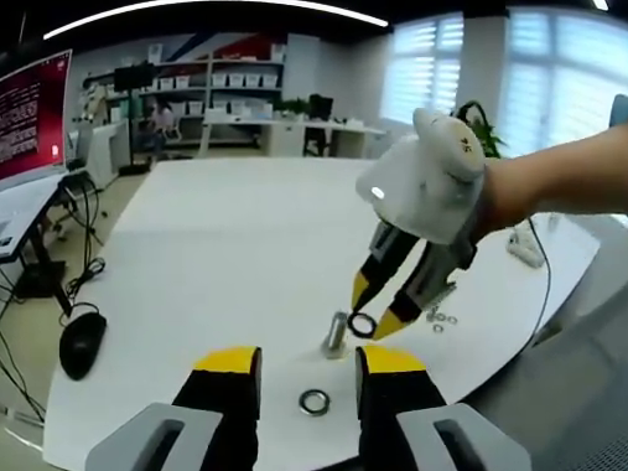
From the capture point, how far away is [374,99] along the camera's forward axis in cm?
430.1

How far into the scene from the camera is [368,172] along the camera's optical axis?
170 mm

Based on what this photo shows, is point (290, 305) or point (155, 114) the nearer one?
point (290, 305)

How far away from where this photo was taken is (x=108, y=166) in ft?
8.89

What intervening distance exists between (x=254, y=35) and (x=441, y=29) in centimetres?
370.9

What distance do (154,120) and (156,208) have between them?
3893 mm

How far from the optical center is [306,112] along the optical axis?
3.40 m

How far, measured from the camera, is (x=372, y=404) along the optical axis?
2.69 inches

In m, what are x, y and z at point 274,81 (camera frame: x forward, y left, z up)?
(4.786, 0.797, 3.217)

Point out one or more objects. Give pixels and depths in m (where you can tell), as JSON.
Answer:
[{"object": "washer", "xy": [363, 325]}, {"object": "red screen", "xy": [21, 115]}, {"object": "steel threaded stud", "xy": [335, 334], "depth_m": 0.314}]

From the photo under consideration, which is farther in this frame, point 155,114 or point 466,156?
point 155,114

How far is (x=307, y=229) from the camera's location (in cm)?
62.8

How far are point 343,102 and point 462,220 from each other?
6.04 m

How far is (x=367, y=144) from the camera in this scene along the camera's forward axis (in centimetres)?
353.5

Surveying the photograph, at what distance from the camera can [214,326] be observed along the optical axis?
34.5 centimetres

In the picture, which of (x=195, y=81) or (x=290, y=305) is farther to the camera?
(x=195, y=81)

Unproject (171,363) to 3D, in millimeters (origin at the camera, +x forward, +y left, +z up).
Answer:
(275, 182, -167)

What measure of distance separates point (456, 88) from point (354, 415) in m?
3.54
